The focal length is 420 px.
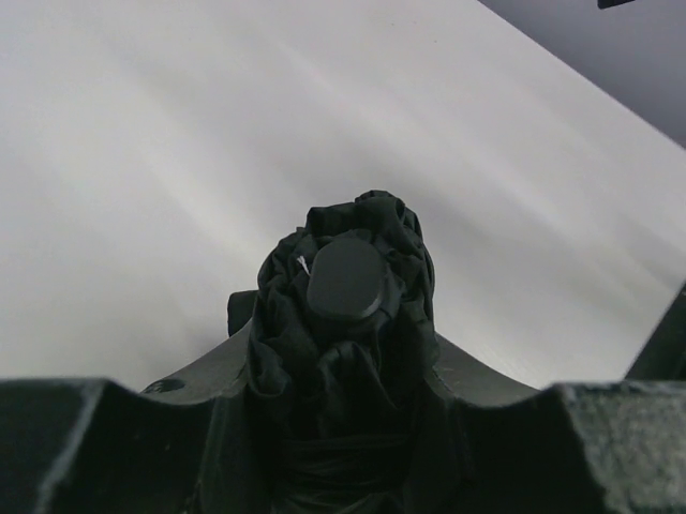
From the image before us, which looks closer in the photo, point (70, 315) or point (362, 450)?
point (362, 450)

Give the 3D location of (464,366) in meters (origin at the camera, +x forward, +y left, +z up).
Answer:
(0.087, -0.025, -0.023)

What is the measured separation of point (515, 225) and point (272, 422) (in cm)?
33.6

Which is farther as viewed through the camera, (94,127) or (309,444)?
(94,127)

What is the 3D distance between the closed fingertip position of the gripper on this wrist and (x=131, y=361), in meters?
0.143

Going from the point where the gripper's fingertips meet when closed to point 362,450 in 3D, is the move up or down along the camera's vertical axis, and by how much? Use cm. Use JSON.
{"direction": "down", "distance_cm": 2.0}

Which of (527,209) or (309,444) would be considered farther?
(527,209)

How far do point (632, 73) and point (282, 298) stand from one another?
720 mm

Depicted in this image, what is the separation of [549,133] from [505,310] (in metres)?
0.273

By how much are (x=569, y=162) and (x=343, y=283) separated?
0.453 metres

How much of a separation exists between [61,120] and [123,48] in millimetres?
110

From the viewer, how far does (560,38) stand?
0.647 metres

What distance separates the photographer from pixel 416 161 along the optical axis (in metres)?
0.387

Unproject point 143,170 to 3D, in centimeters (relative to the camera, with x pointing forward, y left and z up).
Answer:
(30.1, 14.7, 6.2)

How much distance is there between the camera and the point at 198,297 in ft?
0.842

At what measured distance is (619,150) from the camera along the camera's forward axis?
498 millimetres

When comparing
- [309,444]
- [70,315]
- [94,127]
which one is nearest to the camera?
[309,444]

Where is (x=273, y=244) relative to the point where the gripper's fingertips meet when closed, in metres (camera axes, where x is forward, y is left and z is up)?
(0.144, 0.049, 0.026)

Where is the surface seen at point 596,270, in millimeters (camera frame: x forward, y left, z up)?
(362, -219, -13)

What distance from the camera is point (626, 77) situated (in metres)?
0.607

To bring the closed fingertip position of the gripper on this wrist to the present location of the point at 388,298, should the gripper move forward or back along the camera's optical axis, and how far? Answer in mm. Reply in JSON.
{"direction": "back", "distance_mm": 61}

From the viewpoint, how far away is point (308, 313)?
0.085m

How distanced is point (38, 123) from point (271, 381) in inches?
12.95

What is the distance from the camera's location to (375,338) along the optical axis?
0.084 meters

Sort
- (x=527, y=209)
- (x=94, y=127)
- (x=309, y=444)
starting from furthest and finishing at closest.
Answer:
(x=527, y=209) → (x=94, y=127) → (x=309, y=444)

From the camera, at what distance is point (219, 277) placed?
0.267 m

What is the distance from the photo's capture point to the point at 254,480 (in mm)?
70
